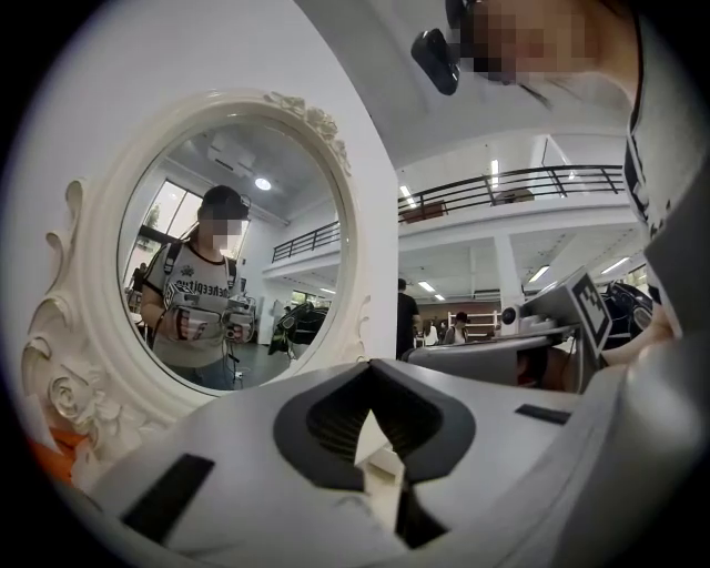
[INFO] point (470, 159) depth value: 202.1 centimeters
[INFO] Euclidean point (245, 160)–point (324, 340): 40.7 centimeters
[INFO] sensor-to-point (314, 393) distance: 6.5 centimeters
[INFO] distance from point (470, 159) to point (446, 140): 55.6 centimeters
